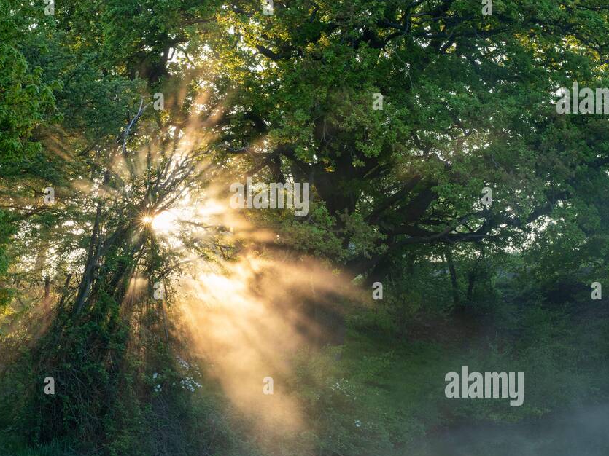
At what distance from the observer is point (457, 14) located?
24.5 m

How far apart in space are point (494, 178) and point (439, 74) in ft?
12.3

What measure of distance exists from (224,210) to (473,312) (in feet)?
51.0

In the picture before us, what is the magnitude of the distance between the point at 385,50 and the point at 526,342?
35.7 feet

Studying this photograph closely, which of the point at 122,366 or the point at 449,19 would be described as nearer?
the point at 122,366

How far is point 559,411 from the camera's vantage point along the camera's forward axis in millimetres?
27239

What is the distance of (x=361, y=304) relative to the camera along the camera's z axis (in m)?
33.8

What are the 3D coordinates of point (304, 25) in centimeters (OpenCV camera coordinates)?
(0, -545, 2440)

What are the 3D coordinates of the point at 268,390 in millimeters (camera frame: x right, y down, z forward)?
(-884, 4023, 22282)

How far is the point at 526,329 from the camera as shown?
105ft

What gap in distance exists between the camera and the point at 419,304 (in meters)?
35.3

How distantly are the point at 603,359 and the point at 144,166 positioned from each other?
57.1 ft

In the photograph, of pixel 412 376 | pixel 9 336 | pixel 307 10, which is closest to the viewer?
pixel 9 336

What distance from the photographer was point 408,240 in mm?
27581

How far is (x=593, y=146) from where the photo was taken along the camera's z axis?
25071mm

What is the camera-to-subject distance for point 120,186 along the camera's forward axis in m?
19.1

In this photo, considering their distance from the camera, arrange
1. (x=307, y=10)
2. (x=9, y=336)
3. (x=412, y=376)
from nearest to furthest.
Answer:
(x=9, y=336) < (x=307, y=10) < (x=412, y=376)

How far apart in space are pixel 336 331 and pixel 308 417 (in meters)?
6.81

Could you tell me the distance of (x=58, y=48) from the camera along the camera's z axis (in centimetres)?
1923

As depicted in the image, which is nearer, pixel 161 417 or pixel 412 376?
pixel 161 417

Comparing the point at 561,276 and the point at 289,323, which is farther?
the point at 561,276

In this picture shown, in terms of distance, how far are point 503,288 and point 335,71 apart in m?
18.0

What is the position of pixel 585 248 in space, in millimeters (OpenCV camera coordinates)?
(7406, 550, 24182)
